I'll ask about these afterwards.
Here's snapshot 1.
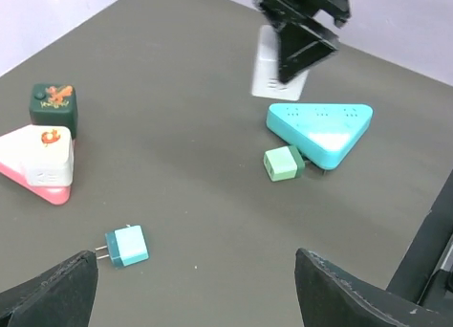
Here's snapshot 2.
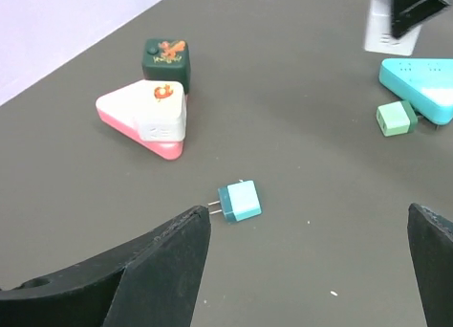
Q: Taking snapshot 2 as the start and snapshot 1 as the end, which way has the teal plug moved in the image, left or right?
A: left
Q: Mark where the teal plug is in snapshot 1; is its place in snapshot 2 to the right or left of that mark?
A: right
